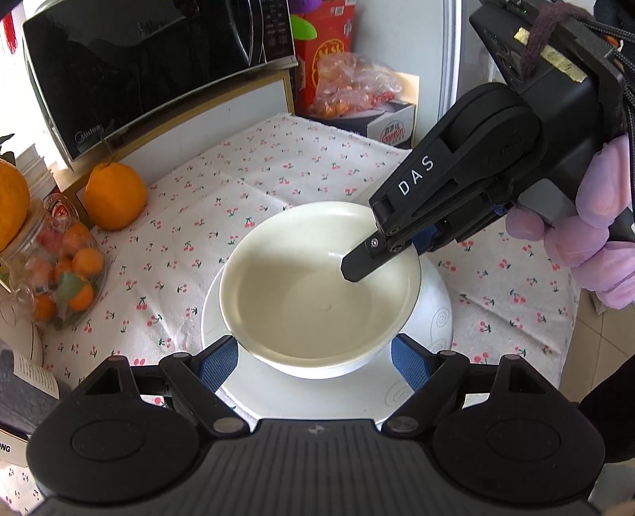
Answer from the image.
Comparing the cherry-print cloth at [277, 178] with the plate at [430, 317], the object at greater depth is the cherry-print cloth.
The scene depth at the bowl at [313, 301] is 0.187 m.
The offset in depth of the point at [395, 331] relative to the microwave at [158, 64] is -0.172 m.
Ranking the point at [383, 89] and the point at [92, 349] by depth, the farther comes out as the point at [383, 89].
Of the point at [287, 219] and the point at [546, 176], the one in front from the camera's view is the point at [546, 176].
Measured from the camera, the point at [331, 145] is 0.432 m away.
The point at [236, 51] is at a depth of 0.385 m.
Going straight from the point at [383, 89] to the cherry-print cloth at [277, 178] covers 0.516 m.
